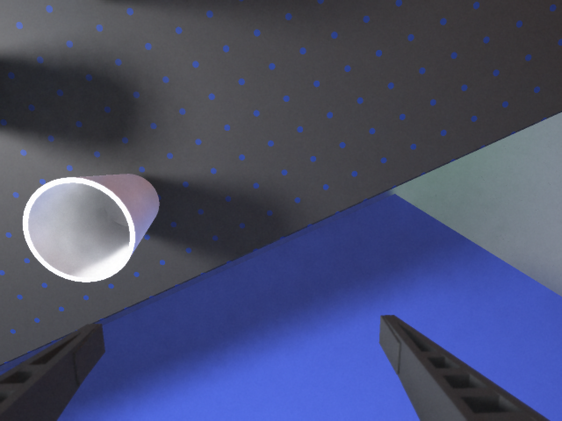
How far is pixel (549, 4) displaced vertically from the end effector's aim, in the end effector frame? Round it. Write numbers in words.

Up by seven inches.

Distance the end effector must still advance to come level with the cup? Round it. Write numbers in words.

Six inches.

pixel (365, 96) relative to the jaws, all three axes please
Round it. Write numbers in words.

Right by four inches, then up by four inches, then forward by seven inches.

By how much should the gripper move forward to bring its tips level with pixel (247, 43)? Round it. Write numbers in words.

Seven inches.

